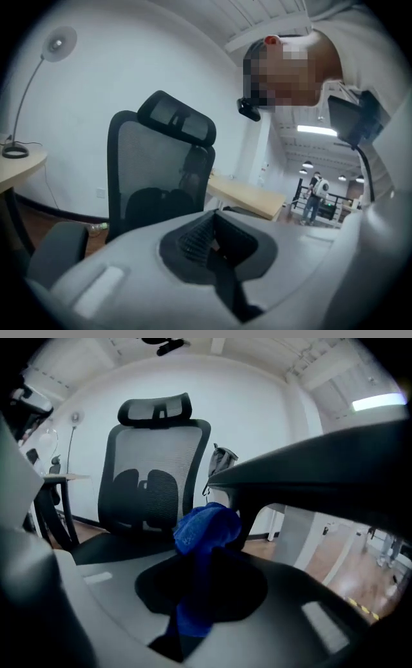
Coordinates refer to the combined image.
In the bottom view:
The surface at (x=230, y=453) closer than 0.47 m to the lens? -> No.
